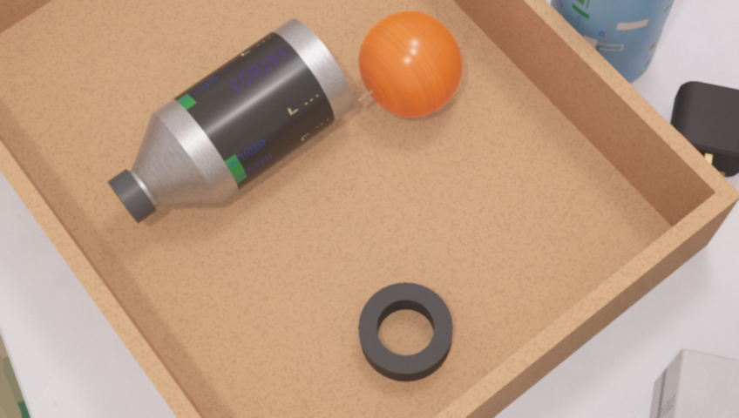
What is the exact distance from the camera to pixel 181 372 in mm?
630

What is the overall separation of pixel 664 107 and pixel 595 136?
0.055 m

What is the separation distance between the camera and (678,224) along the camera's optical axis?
57.5cm

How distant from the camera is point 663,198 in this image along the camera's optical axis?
25.08 inches

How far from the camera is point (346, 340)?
0.633m

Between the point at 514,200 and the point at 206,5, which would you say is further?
the point at 206,5

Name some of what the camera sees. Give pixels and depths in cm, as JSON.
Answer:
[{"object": "plug", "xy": [709, 123], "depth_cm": 64.2}]

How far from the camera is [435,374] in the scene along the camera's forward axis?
0.623 m

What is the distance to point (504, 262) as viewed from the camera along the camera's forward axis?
647 mm

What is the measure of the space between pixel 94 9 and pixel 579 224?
343 mm

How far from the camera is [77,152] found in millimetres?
686

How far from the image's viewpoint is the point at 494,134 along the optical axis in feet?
2.226

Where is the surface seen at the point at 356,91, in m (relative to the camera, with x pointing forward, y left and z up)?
(0.694, 0.008, 0.074)

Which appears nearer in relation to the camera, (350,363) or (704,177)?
(704,177)

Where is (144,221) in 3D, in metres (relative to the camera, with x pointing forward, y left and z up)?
(0.667, 0.136, -0.008)

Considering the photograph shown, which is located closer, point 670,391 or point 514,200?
point 670,391

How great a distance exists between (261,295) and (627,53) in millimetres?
256

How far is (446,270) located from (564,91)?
0.128 m
